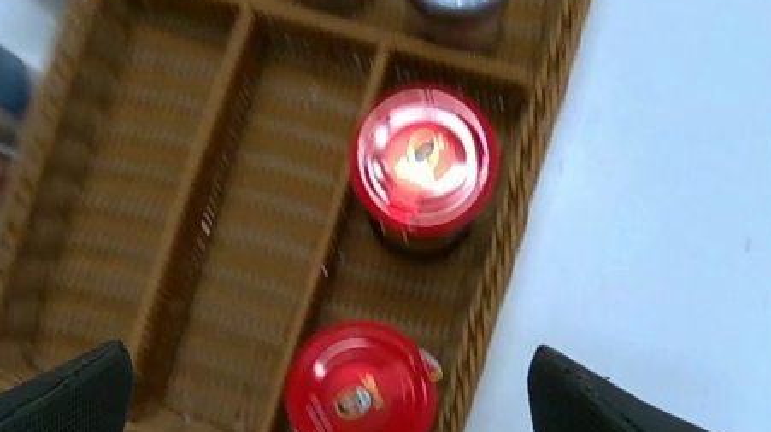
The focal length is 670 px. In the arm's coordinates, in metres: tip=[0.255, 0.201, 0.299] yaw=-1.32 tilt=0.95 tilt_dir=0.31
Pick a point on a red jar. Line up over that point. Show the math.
Red jar: at (361, 400)
Where the gripper would land: (369, 346)
Error right in the picture ≈ -0.003 m
Error up in the picture ≈ -0.024 m
Picture right, in the arm's axes = (cos(yaw), sin(yaw)) = (cos(-1.32), sin(-1.32)) = (0.248, -0.969)
Picture up, in the arm's axes = (-sin(yaw), cos(yaw)) = (0.969, 0.248)
Move = error right × picture right + error up × picture up = -0.003 × (0.248, -0.969) + (-0.024) × (0.969, 0.248) = (-0.024, -0.003) m
Target = tip + move = (0.255, 0.201) + (-0.024, -0.003) = (0.231, 0.198) m
Length of the move = √((-0.024)² + (-0.003)²) = 0.024 m
Lined up before moving (within 0.02 m)? 0.024 ≥ 0.02, so no
